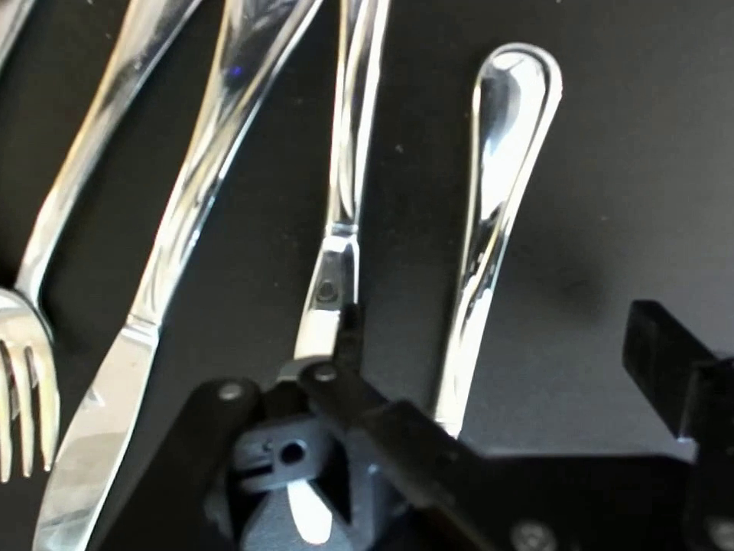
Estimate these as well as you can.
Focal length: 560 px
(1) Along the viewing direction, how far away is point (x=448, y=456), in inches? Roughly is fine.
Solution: 3 in
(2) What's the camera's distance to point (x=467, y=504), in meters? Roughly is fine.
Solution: 0.07 m
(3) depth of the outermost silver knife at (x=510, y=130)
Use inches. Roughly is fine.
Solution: 6 in
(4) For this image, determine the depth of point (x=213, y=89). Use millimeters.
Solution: 153 mm
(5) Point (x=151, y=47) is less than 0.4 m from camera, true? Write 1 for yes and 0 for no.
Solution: 1
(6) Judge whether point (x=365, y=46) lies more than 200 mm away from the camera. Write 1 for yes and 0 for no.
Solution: 0
